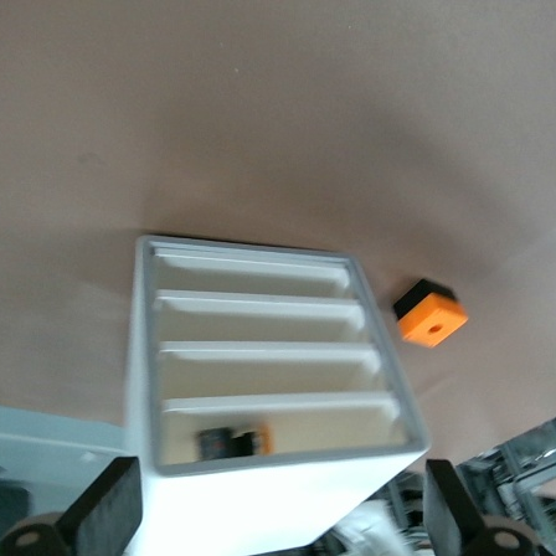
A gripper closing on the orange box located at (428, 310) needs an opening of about 10.4 cm.
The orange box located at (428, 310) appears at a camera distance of 71.8 cm.
